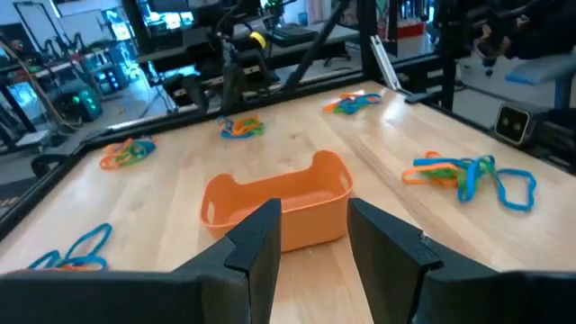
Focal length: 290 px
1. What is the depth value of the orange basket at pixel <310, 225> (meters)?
0.273
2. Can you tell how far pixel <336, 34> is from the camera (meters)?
0.979
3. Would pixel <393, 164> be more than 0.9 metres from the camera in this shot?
nope
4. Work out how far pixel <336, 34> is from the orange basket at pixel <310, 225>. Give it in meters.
0.873
